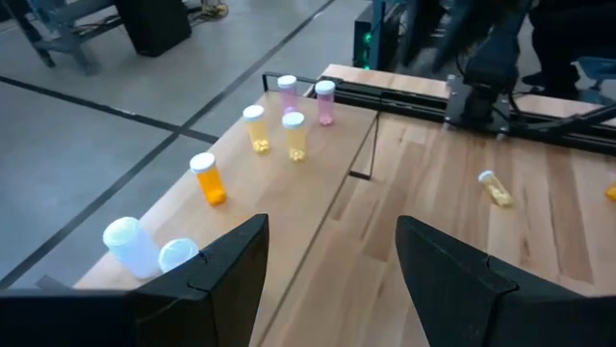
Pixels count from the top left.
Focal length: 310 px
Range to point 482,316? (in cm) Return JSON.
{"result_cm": 6.3}

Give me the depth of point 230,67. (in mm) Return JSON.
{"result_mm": 2837}

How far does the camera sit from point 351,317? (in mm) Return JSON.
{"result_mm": 411}

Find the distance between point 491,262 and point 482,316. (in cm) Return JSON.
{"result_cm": 1.4}

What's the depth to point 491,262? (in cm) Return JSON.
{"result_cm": 7.1}

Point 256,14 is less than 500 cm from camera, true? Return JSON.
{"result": true}

